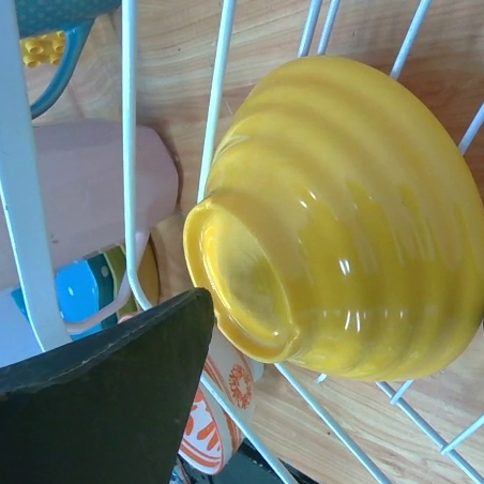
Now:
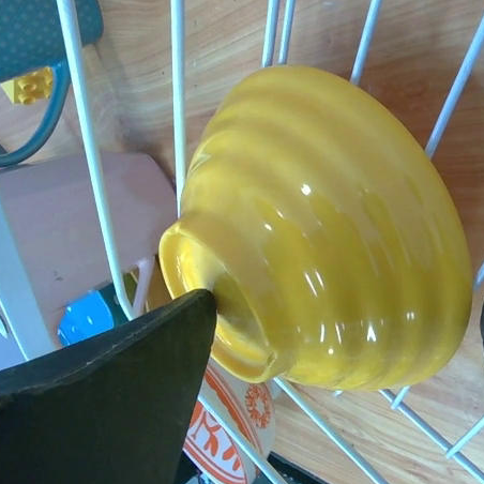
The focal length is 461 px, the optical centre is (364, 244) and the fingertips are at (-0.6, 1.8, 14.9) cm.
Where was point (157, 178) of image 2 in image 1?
[161, 153]
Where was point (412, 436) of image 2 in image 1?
[392, 426]
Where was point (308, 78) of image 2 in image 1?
[350, 70]
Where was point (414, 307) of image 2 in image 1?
[434, 301]
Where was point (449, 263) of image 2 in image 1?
[471, 259]
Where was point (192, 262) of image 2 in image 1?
[214, 239]
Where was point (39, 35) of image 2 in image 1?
out of view
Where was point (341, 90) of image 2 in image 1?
[381, 83]
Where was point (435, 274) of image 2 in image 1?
[457, 269]
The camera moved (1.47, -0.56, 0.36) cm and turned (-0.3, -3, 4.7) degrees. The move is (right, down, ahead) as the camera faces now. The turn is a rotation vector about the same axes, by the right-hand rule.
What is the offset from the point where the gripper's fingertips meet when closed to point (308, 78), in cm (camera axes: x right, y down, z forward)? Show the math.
Match in image 1: (350, 70)
Lens distortion: small
With the camera's turn undone = (350, 70) rotated by (0.3, 3, -4.7) degrees = (360, 68)
Disparity in x = 360 - 308 = 52 px
Pixels from centre = 360 - 364 = -4 px
Depth = (focal length * move right - pixels from centre * move ahead) / disparity = (461 * 1.47 - (-4) * 0.36) / 52 = (677.67 - (-1.44)) / 52 = 679.11 / 52 = 13.1 cm
Right of the camera = (x - centre x) * depth / focal length = (308 - 364) * 13.1 / 461 = -1.6 cm
Down from the camera = (y - centre y) * depth / focal length = (78 - 244) * 13.1 / 461 = -4.7 cm
From the fingertips = (right, down, depth) - fingertips = (-1.6, -4.7, 13.1) - (-0.6, 1.8, 14.9) = (-1.0, -6.5, -1.8) cm
Would closing now pinch that exact spot? no
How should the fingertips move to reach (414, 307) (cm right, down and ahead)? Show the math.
Match in image 1: (434, 301)
Lens distortion: small
With the camera's turn undone = (434, 301) rotated by (0.3, 3, -4.7) degrees = (463, 292)
Disparity in x = 463 - 414 = 49 px
Pixels from centre = 463 - 364 = 99 px
Depth = (focal length * move right - pixels from centre * move ahead) / disparity = (461 * 1.47 - 99 * 0.36) / 49 = (677.67 - 35.64) / 49 = 642.03 / 49 = 13.1 cm
Right of the camera = (x - centre x) * depth / focal length = (414 - 364) * 13.1 / 461 = 1.4 cm
Down from the camera = (y - centre y) * depth / focal length = (307 - 244) * 13.1 / 461 = 1.8 cm
From the fingertips = (right, down, depth) - fingertips = (1.4, 1.8, 13.1) - (-0.6, 1.8, 14.9) = (2.0, 0.0, -1.8) cm
Would closing now pinch that exact spot? maybe
